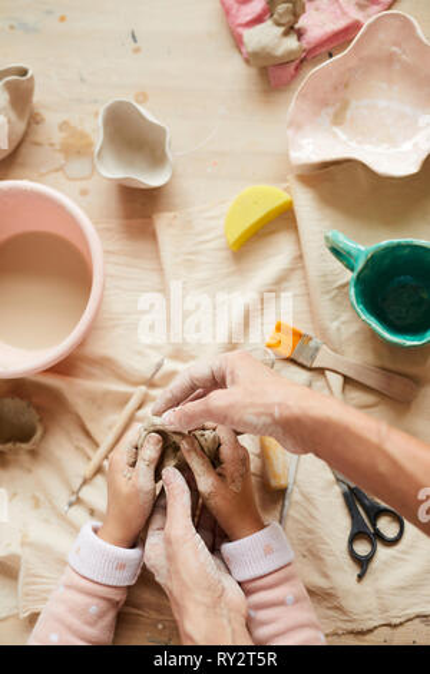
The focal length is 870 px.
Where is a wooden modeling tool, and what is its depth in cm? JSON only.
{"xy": [115, 435], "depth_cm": 96.2}
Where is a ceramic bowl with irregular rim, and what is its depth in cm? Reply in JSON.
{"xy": [132, 146], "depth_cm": 101.1}
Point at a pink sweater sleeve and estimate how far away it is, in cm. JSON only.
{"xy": [88, 592], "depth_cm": 87.4}
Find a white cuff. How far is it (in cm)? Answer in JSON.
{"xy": [105, 558], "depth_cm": 87.4}
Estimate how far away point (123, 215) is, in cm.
102.0
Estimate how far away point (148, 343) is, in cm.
99.4
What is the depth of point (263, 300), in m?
0.993
